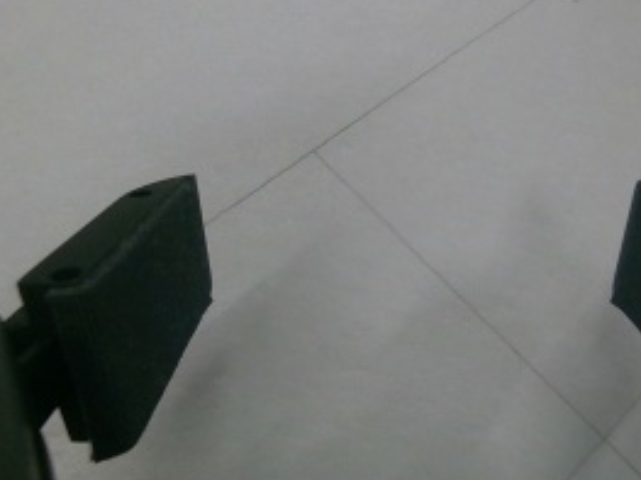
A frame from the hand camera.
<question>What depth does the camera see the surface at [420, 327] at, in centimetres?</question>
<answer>~11.3 cm</answer>
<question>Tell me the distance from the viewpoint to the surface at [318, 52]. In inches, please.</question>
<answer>~5.9 in</answer>
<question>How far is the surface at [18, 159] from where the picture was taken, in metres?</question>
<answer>~0.141 m</answer>
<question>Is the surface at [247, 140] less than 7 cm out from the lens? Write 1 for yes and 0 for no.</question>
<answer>0</answer>
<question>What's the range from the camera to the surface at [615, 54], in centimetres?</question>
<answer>~14.3 cm</answer>
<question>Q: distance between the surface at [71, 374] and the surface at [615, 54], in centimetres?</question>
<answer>~15.3 cm</answer>
